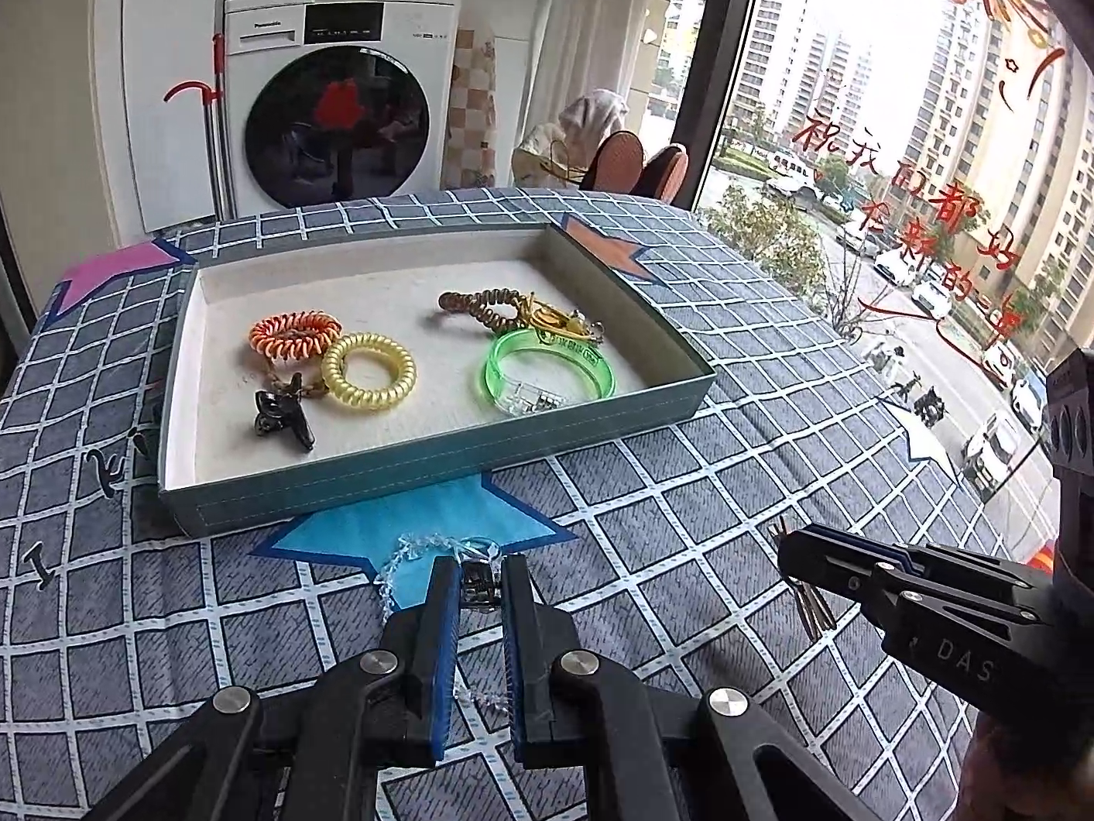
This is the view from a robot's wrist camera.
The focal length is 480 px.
**Question:** If this image were displayed mirrored, would the part of the shallow box seen at <263, 485> show up on the right or left half?
**Answer:** right

**Question:** If this photo were mirrored left to right, would the yellow coil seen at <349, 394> end up on the left half?
**Answer:** no

